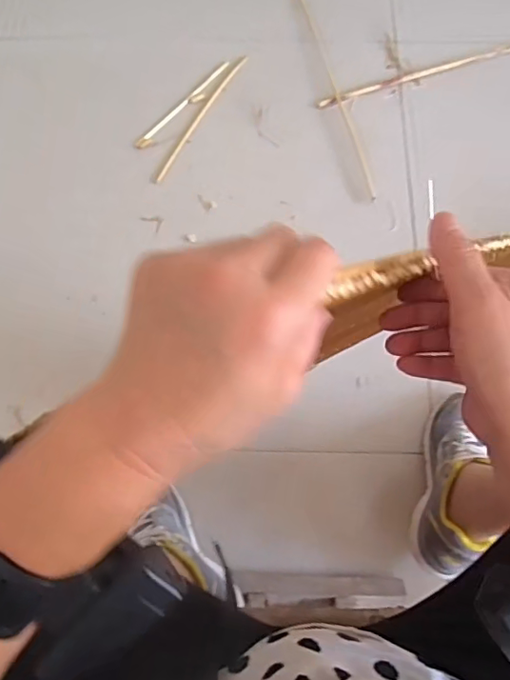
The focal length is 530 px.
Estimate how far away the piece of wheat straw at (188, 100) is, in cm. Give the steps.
Endpoints: (138, 149), (230, 64)
True size ≈ 22.7 cm
Size in pixels = √((230 − 138)² + (149 − 64)²) = 125 px
Depth = focal length × true size ÷ size in pixels = 530 × 22.7 ÷ 125 = 96.2 cm
